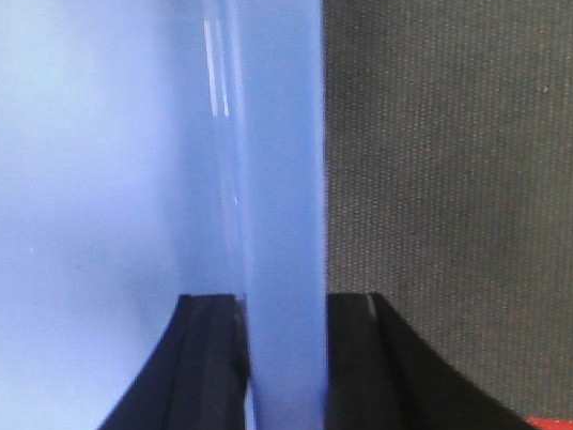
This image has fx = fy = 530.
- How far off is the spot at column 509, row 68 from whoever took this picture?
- 20.3cm or so.
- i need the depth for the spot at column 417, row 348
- That's 8.9cm.
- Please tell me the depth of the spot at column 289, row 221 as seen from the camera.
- I'd say 8.4cm.
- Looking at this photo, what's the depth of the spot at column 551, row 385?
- I'd estimate 22.5cm.
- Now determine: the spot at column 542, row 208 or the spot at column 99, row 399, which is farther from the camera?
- The spot at column 542, row 208.
